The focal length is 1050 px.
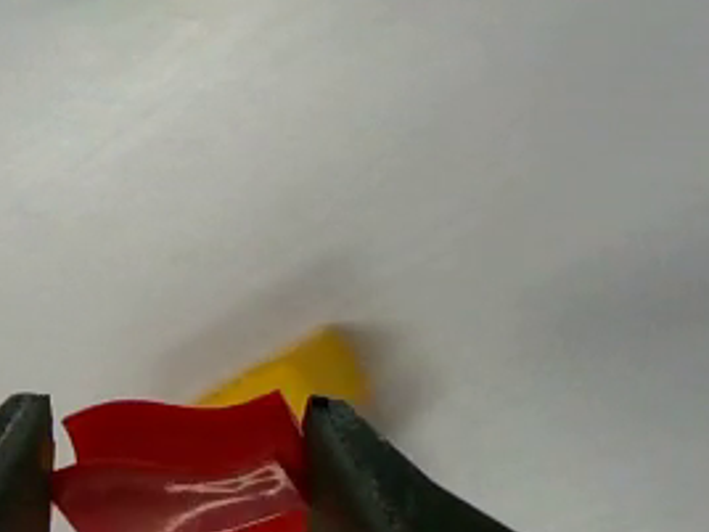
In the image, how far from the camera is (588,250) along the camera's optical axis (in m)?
0.240

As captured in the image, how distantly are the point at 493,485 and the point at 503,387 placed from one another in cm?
2.5

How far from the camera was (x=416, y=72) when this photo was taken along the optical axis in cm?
24.2

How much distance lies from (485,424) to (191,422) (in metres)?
0.124

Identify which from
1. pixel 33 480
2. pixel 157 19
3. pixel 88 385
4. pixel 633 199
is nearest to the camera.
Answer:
pixel 33 480

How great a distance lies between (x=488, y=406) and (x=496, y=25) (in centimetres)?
8.8

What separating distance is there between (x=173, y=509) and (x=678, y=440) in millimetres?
141

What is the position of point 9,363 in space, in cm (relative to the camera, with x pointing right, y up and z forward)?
(-10.0, -2.9, 29.2)

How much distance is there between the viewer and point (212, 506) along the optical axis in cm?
14.0

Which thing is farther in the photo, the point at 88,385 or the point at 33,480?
the point at 88,385

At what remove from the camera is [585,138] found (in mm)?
235

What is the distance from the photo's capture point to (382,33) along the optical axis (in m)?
0.242

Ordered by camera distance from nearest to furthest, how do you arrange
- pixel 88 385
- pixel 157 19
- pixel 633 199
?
pixel 633 199, pixel 157 19, pixel 88 385

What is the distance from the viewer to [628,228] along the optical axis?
23.7cm

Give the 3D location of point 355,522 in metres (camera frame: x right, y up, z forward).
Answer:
(0.000, -0.024, 0.100)

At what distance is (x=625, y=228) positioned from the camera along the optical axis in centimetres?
23.7

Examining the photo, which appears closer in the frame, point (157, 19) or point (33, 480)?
point (33, 480)

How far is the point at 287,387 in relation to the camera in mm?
236

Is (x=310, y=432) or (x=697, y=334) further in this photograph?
(x=697, y=334)

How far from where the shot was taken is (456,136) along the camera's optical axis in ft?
0.796

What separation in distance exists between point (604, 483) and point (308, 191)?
0.096 metres

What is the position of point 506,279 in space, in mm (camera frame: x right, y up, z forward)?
(34, -3, 247)

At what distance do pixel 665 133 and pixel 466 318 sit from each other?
59mm
